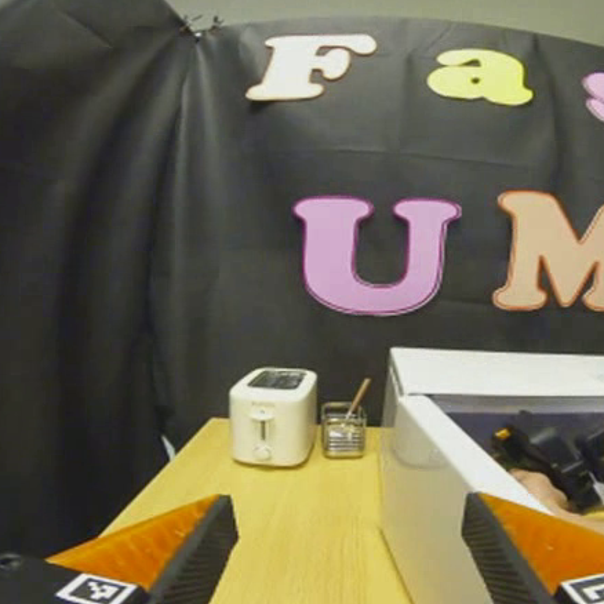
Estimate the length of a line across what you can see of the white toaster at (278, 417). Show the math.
Real span ≈ 13.4 cm
Edge pixels: (229, 417), (316, 417)
Span in pixels = 316 - 229 = 87 px
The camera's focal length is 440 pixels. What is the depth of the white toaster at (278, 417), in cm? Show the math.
Depth = focal length × real span / span in pixels = 440 × 13.4 / 87 = 67.8 cm
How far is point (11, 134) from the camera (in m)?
0.44
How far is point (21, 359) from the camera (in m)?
0.56
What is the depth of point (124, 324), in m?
0.79
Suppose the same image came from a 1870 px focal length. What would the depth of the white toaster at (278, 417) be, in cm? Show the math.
Depth = focal length × real span / span in pixels = 1870 × 13.4 / 87 = 288.0 cm
